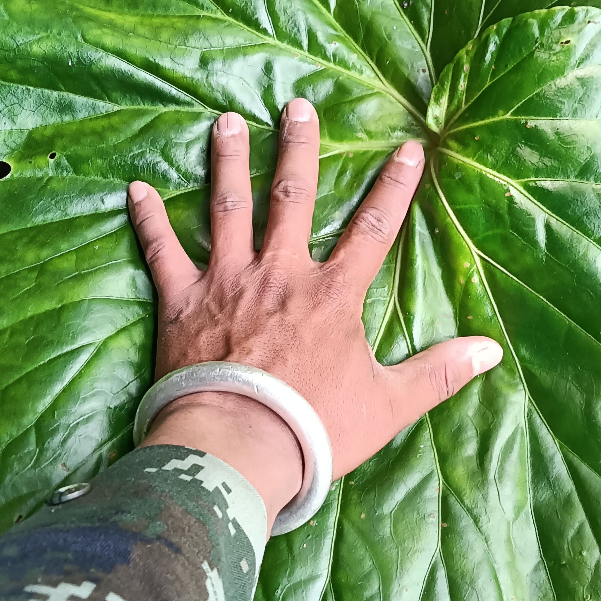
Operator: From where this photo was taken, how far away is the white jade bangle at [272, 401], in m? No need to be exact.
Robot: Roughly 0.40 metres from the viewpoint.
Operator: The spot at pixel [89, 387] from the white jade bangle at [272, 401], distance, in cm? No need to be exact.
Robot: It comes to 11 centimetres.
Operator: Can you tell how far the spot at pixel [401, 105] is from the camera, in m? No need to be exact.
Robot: The depth is 0.51 metres.
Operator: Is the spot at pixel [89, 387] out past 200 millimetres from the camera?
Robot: yes
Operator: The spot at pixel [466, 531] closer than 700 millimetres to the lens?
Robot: yes
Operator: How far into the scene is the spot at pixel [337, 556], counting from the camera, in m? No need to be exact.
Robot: Around 0.46 metres.
